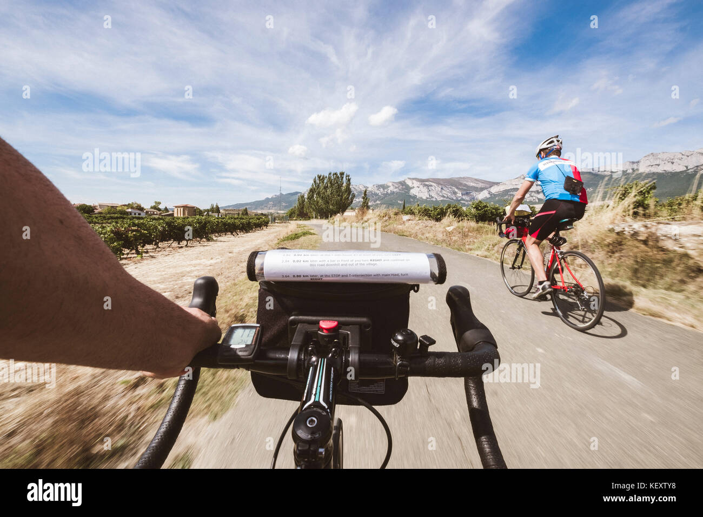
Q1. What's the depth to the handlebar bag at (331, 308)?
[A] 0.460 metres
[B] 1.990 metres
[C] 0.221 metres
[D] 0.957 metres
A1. A

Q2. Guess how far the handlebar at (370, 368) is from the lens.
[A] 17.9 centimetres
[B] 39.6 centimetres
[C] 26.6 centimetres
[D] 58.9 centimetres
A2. B

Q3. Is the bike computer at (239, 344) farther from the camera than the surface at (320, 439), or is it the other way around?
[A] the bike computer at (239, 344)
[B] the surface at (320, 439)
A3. A

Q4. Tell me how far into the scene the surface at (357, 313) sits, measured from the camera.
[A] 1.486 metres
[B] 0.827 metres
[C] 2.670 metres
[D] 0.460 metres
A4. D

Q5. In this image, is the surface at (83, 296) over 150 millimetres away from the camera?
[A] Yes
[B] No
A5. A

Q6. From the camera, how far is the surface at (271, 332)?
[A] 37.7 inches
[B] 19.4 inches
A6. B

